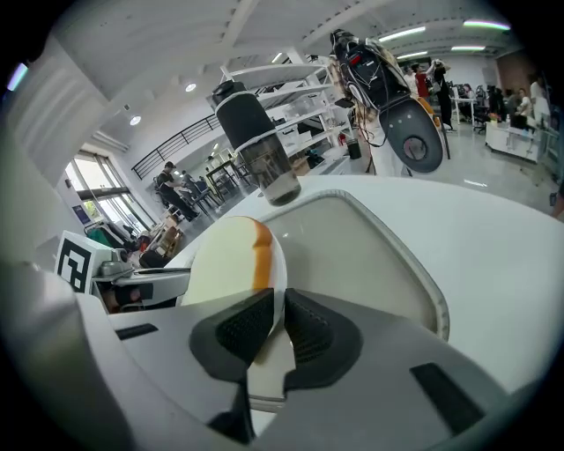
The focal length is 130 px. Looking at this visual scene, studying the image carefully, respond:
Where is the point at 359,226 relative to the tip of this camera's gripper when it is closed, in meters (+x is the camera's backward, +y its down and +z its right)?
(-0.036, -0.049, 0.099)

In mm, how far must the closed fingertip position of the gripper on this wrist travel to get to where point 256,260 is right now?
26

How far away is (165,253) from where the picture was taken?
185.1cm

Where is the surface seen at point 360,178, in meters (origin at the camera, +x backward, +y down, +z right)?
(-0.225, -0.087, 0.153)

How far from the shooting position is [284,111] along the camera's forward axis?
1.79m

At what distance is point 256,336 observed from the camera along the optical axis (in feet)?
0.26

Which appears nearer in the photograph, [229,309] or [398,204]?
[229,309]

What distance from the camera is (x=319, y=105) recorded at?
1684 millimetres

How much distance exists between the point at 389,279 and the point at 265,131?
0.849ft

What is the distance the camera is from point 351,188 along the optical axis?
0.21m

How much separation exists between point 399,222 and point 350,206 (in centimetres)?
6.9

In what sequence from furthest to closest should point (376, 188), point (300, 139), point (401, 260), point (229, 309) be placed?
point (300, 139), point (376, 188), point (401, 260), point (229, 309)

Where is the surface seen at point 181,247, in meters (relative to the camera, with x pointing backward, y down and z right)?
(-2.119, 0.435, -1.847)

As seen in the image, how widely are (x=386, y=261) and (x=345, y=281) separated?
4.1 cm

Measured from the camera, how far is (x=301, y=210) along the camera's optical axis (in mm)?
228

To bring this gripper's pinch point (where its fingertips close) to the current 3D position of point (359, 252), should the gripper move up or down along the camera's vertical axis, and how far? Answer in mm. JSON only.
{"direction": "up", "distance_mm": 25}

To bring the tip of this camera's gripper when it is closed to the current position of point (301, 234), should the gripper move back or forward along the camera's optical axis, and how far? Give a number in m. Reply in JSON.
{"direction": "forward", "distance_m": 0.074}

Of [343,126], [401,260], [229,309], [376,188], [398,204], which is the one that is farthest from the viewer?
[343,126]

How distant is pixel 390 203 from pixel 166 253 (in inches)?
110.40

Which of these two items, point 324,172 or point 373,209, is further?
point 324,172

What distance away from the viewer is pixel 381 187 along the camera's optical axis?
18.0cm

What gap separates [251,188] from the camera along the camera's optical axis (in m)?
2.77

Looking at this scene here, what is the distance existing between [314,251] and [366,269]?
2.35 inches

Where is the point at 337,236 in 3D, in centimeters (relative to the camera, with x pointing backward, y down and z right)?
(-14.9, 1.5, 6.6)

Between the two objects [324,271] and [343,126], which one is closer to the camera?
[324,271]

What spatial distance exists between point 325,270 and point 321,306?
5.3 centimetres

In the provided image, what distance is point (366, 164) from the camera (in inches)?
72.78
